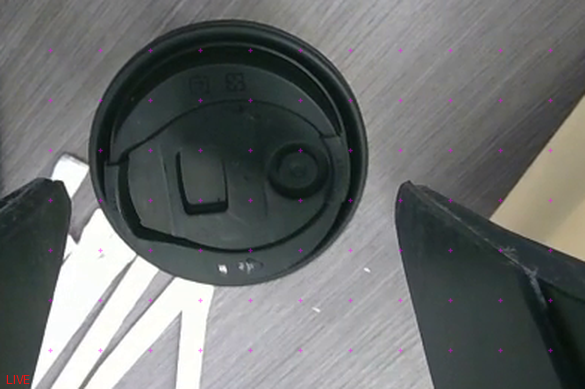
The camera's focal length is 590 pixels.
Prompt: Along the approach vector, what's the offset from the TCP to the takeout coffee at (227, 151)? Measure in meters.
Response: About 0.022m

